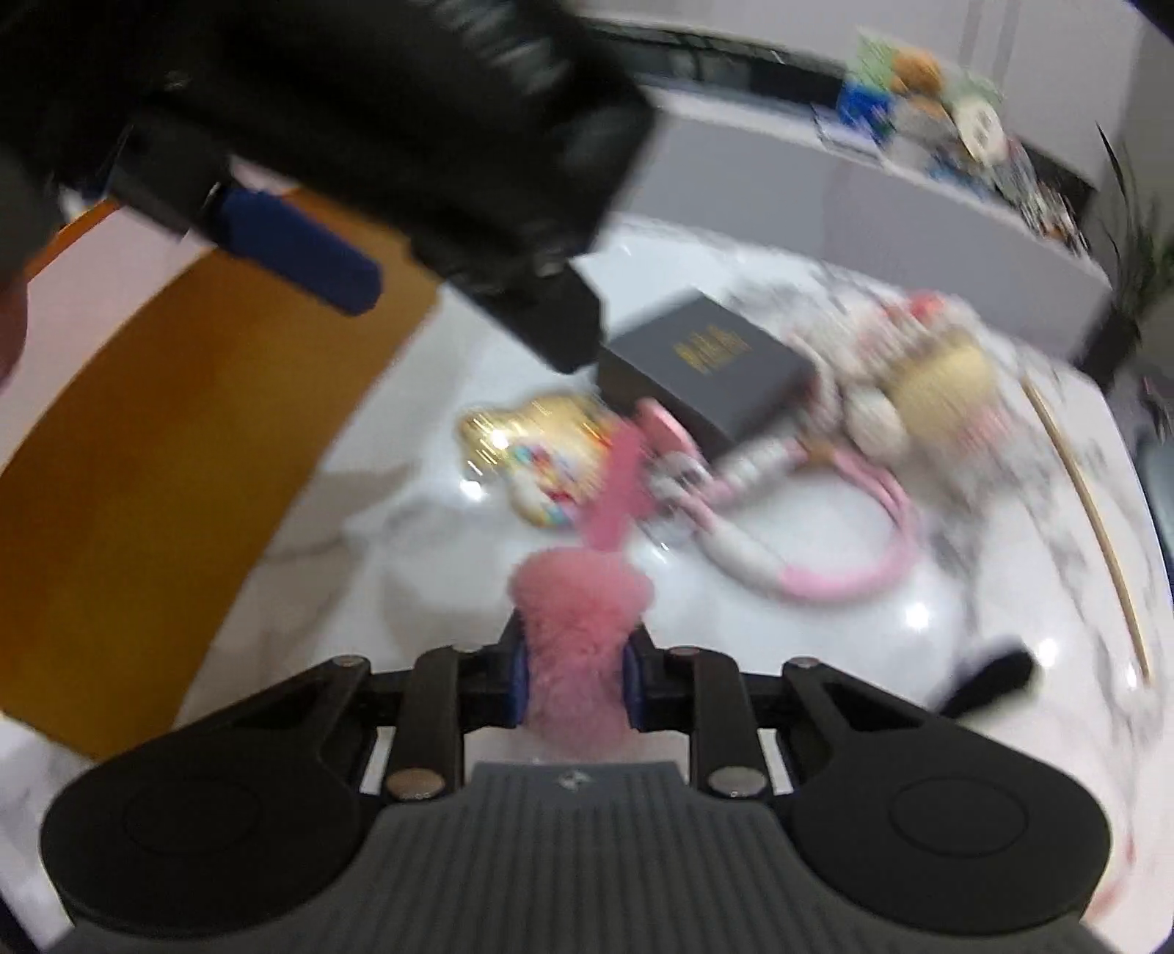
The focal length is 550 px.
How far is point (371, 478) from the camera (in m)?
0.238
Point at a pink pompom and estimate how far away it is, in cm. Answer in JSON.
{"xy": [580, 601], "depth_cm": 11.6}
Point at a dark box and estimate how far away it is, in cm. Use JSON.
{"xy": [715, 369], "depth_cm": 23.3}
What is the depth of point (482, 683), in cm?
9.1
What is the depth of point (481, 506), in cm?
23.0
